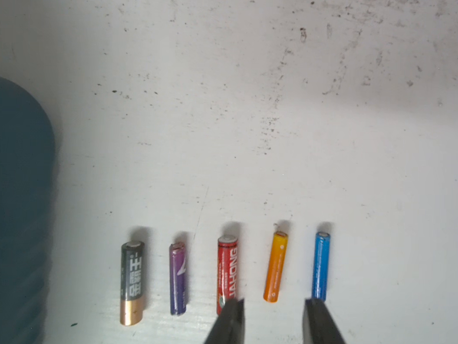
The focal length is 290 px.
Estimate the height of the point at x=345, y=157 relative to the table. 0.0cm
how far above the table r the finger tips 10.8cm
